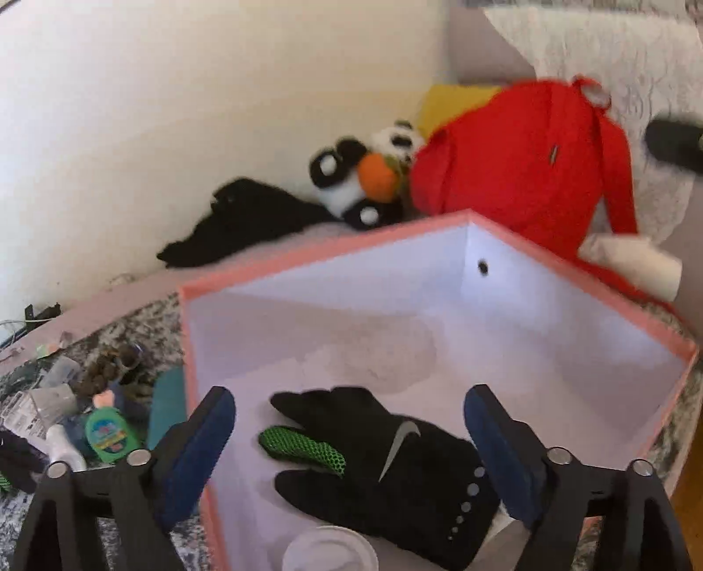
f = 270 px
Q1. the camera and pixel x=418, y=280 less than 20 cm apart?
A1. No

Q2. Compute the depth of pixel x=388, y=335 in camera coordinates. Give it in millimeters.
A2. 359 mm

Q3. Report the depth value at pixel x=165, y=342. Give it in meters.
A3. 0.354 m

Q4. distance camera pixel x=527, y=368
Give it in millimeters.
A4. 284 mm

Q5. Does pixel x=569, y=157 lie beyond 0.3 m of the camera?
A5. Yes

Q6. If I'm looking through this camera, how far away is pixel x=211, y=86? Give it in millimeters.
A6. 480 mm

